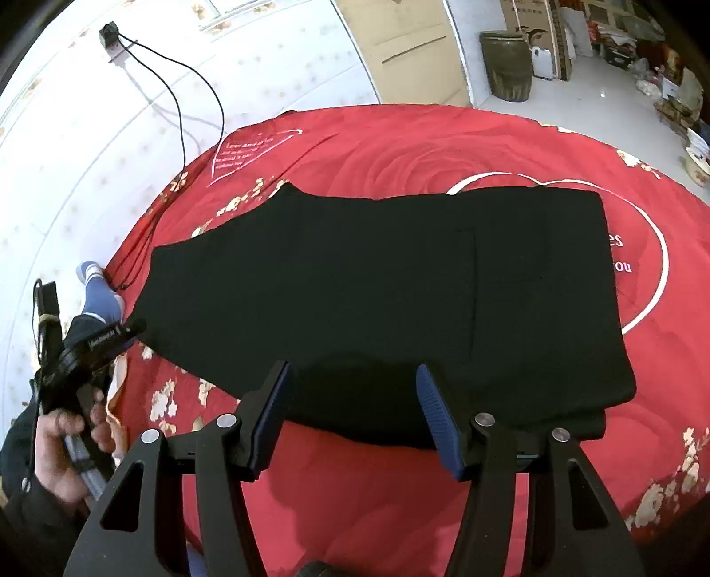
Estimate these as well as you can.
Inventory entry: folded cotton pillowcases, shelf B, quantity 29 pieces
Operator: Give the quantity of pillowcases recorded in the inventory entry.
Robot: The entry records 29 pieces.
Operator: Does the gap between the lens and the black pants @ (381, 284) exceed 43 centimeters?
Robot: No.
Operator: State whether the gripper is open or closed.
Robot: It is open.
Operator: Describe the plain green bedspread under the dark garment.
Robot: The bedspread is not plain green; it is red with pale flowers and white heart outlines.
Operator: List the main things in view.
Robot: In view are a black garment on a red floral bedspread, gripper jaws, a hand holding a black device, a cable on a pale wall, a door, a dark bin, a white jug and a cardboard box.
